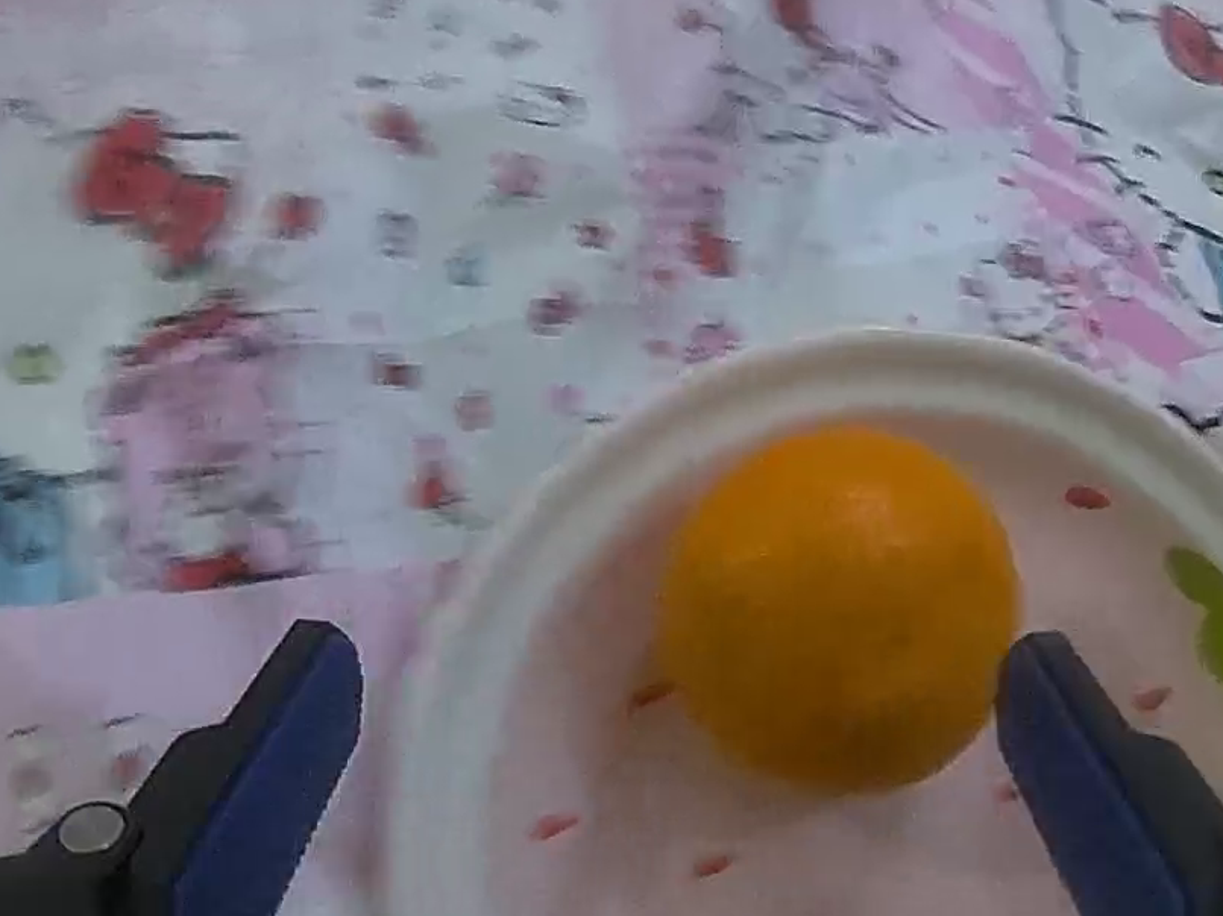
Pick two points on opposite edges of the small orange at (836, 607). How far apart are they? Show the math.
Physical size ≈ 6.1 cm
Endpoints: (783, 780), (891, 434)
Size in the image = √((891 − 783)² + (780 − 434)²) = 362 px
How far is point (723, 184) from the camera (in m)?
0.217
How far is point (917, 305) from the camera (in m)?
0.217
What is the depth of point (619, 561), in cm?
17.2
